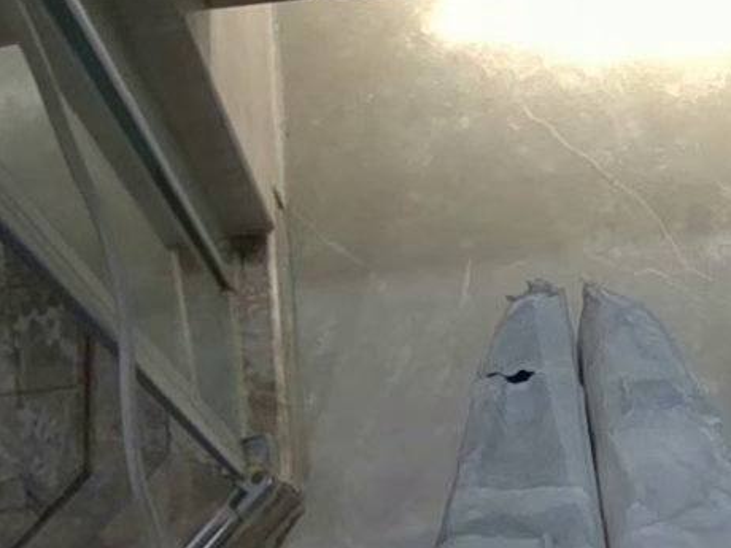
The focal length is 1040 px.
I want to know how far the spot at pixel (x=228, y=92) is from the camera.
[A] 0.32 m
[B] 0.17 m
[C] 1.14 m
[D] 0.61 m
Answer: [D]
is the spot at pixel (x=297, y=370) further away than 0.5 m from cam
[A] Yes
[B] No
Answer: [A]
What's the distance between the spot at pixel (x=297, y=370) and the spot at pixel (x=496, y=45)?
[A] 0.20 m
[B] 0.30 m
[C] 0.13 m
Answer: [B]
